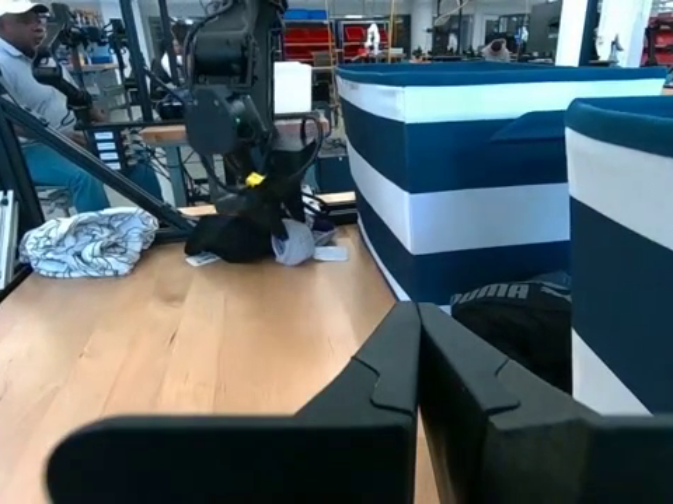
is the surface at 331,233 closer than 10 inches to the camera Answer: No
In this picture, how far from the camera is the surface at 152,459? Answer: 1.4 inches
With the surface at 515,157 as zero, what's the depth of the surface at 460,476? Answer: -13.1 inches
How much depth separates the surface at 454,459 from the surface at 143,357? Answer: 15.9 inches
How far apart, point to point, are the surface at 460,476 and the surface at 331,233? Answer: 26.9 inches
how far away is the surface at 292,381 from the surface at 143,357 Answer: 6.5 inches
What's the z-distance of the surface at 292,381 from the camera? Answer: 16.7 inches
